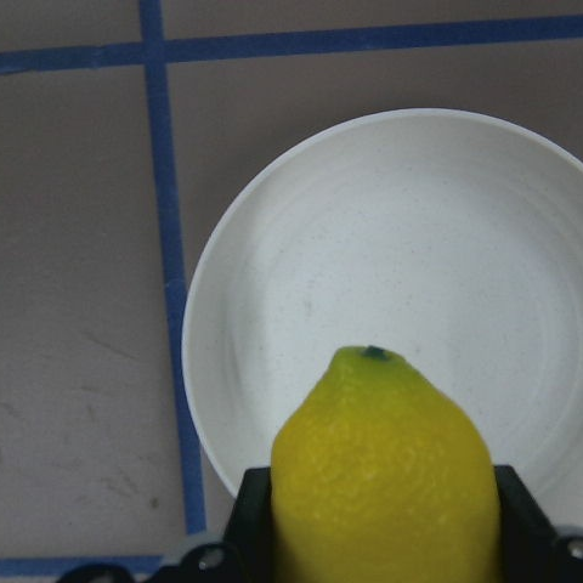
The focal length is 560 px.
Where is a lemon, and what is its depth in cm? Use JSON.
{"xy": [386, 494], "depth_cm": 12.3}
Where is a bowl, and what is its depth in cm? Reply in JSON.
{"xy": [443, 237], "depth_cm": 24.5}
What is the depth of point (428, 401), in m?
0.14
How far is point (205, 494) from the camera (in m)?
0.27
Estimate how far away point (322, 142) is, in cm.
22.2
